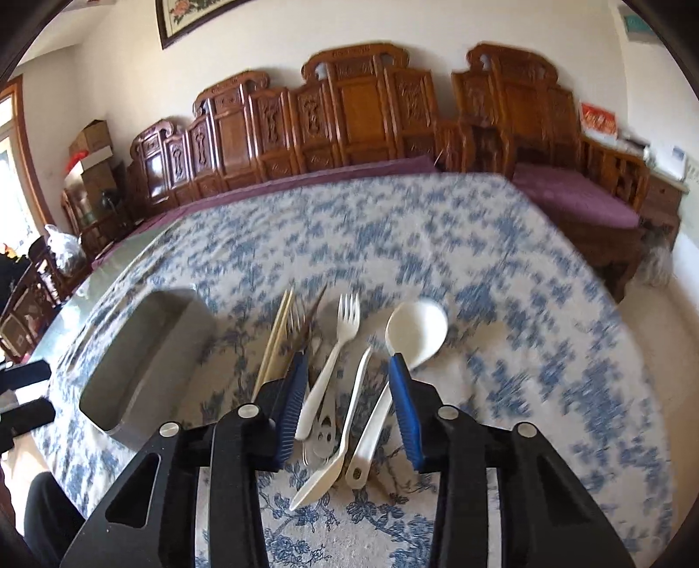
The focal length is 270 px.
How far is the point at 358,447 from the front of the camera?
16.7cm

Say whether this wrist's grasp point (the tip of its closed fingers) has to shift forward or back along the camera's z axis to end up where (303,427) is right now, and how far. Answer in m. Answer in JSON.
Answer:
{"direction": "forward", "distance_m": 0.065}

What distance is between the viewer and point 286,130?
1151 mm

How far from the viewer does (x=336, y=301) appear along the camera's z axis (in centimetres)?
31.3

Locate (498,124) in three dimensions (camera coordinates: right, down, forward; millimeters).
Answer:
(443, -502, 584)

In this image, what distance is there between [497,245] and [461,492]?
1.228 feet

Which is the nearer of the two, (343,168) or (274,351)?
(274,351)

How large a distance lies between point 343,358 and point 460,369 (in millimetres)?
109

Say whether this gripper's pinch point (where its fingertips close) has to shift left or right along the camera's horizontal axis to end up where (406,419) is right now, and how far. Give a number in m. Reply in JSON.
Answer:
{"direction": "right", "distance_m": 0.018}

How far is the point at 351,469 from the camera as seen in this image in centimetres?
16.0

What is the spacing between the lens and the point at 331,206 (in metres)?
0.539

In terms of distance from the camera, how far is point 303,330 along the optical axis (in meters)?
0.281

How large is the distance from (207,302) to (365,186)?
0.438m

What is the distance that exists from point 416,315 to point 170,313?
340 millimetres

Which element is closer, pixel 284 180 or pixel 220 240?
pixel 220 240

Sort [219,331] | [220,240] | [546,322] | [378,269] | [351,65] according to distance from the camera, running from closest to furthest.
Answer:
[546,322] < [219,331] < [378,269] < [220,240] < [351,65]

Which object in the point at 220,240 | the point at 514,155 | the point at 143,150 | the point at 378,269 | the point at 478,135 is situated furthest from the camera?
the point at 143,150

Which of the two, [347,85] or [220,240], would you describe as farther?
[347,85]

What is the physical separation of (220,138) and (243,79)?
1.212ft

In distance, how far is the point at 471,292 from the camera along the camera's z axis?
0.284m

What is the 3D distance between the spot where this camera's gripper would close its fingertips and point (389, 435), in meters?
0.096

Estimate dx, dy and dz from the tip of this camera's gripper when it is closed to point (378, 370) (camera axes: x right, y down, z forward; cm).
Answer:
(2.6, 3.1, 10.5)

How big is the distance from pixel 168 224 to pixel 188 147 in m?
0.909

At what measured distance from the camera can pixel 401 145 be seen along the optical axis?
3.625 ft

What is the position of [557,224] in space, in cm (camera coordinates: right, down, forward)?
(64.6, -21.6, 62.3)

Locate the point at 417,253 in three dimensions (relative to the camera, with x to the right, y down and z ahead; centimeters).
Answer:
(9.6, -5.7, 35.9)

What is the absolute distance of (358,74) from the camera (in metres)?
0.958
